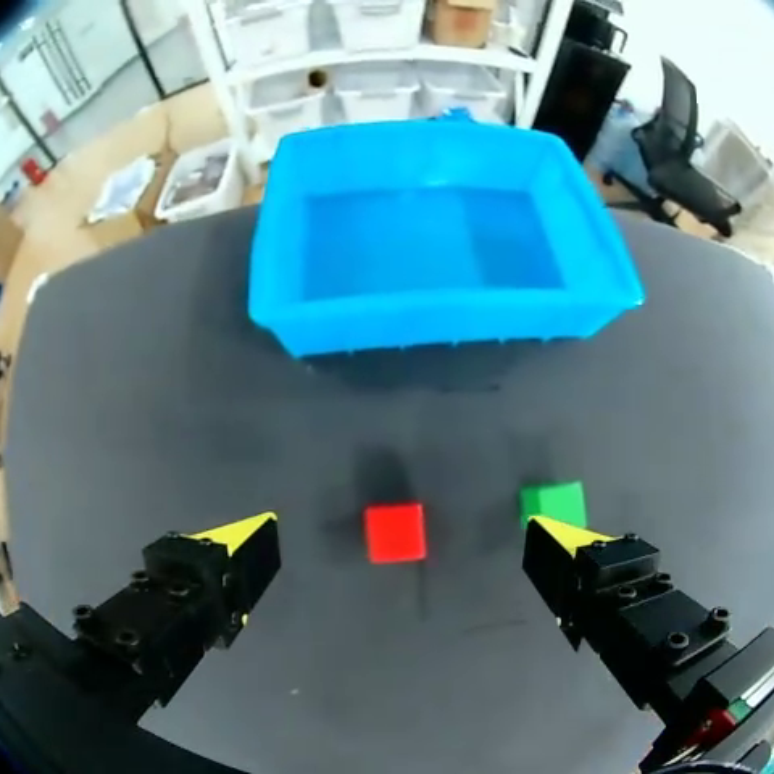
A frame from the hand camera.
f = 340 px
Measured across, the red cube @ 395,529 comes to 0.032 m.
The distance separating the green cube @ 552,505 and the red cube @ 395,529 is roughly 0.091 m.
